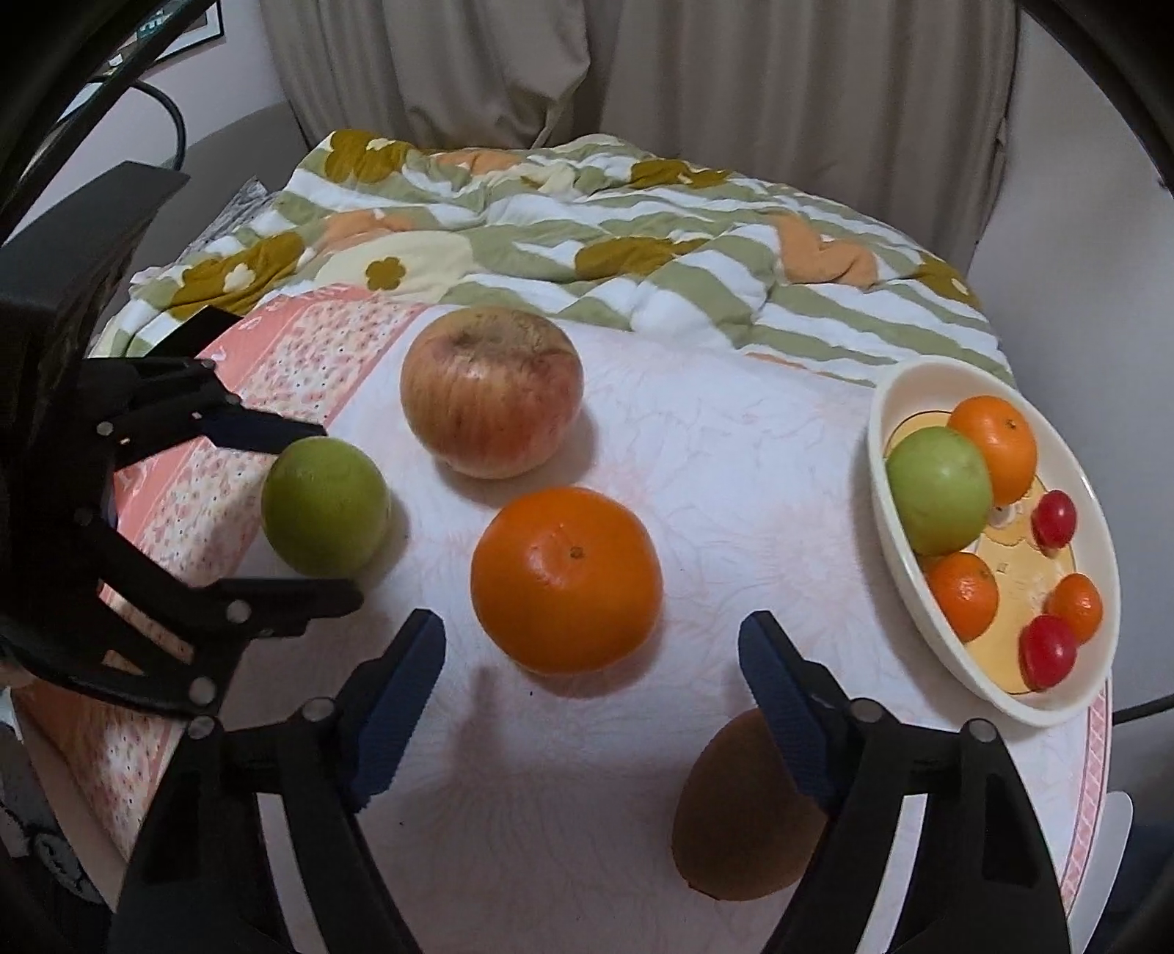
### How much jaw opening does the orange at (569, 588) require?
That'd be about 0.055 m.

### Measure the green-striped quilt at (593, 230) to the bowl at (919, 385), straight line.
Approximately 0.619 m.

### How far does the kiwi at (748, 833) sit from the orange at (569, 588)?
They're about 0.084 m apart.

### Identify whichever of the kiwi and the green-striped quilt lies farther from the camera.
My answer is the green-striped quilt.

